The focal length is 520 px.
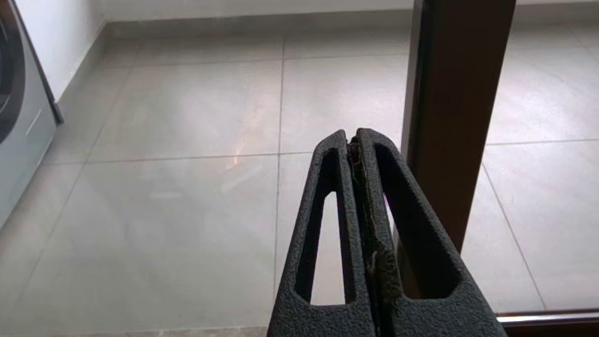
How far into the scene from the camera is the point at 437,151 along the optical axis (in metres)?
0.621

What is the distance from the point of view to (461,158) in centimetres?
62.3

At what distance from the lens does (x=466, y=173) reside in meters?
0.639

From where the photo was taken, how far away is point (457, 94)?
1.853 feet

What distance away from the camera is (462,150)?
61.5 cm

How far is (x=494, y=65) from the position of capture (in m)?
0.535
